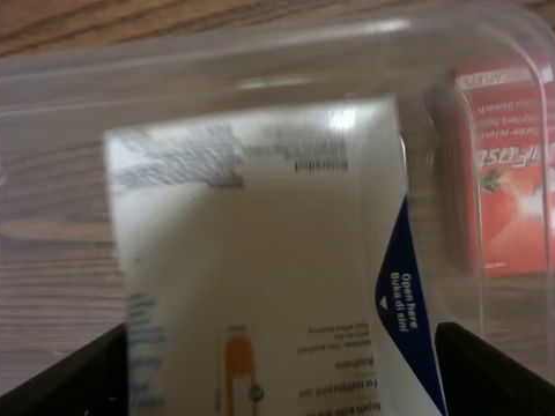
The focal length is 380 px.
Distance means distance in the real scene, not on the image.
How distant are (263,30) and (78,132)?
0.360 ft

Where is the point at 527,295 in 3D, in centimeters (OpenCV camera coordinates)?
(12.3, 4.3, 18.0)

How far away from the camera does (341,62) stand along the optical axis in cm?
17.9

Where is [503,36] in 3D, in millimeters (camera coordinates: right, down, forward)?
(103, -78, 167)

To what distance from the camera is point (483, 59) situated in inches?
6.53

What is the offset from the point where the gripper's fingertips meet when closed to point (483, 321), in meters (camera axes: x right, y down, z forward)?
(0.101, 0.022, 0.089)

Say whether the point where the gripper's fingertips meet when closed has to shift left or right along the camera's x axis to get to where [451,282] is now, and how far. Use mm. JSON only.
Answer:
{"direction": "right", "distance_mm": 85}

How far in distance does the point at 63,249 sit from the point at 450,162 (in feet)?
0.676

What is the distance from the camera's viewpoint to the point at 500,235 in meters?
0.151

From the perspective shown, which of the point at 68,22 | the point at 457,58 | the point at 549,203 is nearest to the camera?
the point at 549,203

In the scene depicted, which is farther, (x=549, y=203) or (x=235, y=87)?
(x=235, y=87)

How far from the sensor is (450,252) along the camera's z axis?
7.18 inches

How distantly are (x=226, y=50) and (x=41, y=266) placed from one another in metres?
0.154

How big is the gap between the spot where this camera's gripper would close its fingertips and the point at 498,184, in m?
0.112

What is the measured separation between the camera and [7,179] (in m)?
0.205

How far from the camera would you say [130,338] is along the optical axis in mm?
87

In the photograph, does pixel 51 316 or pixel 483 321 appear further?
pixel 51 316

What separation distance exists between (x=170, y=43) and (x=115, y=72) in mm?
33

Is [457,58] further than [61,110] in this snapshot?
No

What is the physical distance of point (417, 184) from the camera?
7.11 inches

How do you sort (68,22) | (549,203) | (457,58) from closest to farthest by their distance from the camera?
(549,203) → (457,58) → (68,22)

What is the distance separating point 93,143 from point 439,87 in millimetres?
176

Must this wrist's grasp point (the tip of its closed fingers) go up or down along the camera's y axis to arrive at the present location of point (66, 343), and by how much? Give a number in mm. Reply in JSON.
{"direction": "down", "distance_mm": 42}

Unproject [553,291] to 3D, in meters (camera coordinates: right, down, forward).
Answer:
(0.134, 0.041, 0.179)

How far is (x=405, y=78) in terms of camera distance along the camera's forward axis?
0.574 ft

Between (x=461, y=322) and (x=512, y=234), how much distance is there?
0.194ft

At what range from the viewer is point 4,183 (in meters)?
0.206
